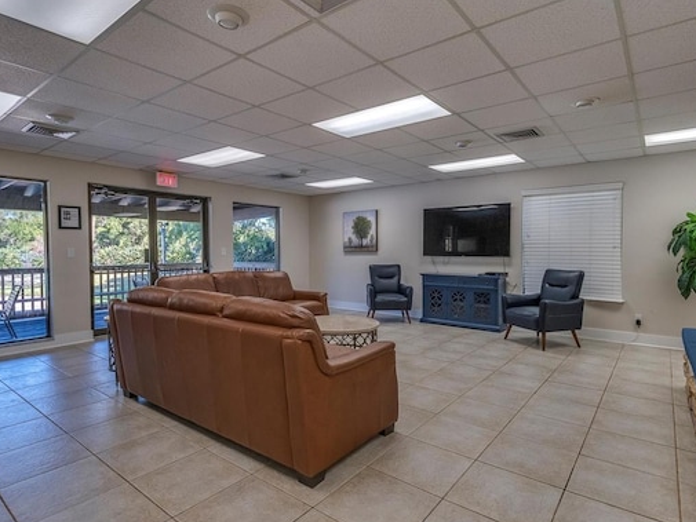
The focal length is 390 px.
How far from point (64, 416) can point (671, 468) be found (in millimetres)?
4022

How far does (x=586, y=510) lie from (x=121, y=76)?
3.78 m

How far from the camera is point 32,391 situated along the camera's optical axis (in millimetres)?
3429

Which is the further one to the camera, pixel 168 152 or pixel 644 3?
pixel 168 152

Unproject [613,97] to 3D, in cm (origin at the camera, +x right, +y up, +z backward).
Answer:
(211, 131, -315)

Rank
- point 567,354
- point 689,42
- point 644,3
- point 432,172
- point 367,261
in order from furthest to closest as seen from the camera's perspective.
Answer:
point 367,261 > point 432,172 > point 567,354 > point 689,42 > point 644,3

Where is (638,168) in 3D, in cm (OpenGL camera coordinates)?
(376, 120, -514)

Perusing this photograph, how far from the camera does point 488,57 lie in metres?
2.51

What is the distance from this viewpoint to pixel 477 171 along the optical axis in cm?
610

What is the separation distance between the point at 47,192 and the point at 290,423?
496 centimetres

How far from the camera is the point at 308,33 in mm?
2195

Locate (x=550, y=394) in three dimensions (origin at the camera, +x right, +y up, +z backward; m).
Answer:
(1.73, -1.14, -3.40)

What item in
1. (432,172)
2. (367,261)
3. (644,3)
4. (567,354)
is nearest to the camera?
(644,3)

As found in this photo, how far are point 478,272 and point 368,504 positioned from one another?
5.12 meters

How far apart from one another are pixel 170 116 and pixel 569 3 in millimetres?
3138

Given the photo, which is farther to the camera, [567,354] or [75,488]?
[567,354]

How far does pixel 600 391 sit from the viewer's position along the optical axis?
347cm

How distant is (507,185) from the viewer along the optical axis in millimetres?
6175

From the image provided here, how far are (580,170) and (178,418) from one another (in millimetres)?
5787

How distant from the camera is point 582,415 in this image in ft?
9.80

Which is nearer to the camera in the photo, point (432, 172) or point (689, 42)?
point (689, 42)

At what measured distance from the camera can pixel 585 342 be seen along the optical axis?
531cm

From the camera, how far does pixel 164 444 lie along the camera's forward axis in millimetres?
2518
